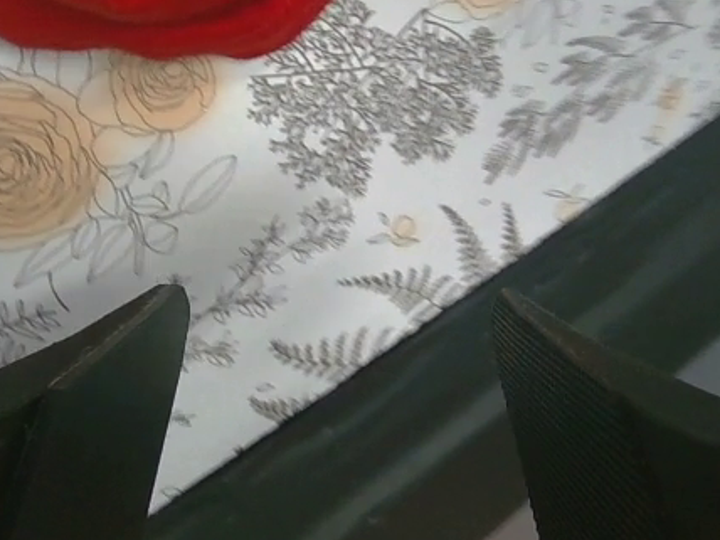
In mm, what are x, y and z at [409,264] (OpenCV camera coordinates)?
(17, -2, 222)

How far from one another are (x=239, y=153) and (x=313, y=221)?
0.03 m

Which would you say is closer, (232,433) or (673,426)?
(673,426)

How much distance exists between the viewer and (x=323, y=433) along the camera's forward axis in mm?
230

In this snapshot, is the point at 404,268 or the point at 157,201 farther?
the point at 404,268

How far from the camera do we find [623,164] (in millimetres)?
258

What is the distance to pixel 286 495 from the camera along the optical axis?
0.23 meters

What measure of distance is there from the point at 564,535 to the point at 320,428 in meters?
0.13

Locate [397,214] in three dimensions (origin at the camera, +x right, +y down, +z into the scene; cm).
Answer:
(1.2, -1.8, 21.2)

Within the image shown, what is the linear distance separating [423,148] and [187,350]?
0.10m

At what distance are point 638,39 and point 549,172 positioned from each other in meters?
0.06

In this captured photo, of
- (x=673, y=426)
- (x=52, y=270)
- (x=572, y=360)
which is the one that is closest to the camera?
(x=673, y=426)

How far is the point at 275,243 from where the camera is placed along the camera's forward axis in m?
0.19

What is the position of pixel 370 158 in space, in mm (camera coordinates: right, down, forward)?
(3, -34, 200)

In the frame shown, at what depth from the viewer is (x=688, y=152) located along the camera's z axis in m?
0.28

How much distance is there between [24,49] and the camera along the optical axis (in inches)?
5.63

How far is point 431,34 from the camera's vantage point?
0.19 m

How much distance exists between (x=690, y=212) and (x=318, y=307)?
0.18 metres

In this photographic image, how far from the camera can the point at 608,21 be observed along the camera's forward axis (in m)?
0.23

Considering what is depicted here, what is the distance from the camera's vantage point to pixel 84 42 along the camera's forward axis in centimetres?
13.8

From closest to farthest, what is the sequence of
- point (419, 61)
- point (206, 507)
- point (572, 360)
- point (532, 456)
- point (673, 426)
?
point (673, 426) < point (572, 360) < point (532, 456) < point (419, 61) < point (206, 507)

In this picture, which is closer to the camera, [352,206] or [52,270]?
[52,270]

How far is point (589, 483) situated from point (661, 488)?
21mm
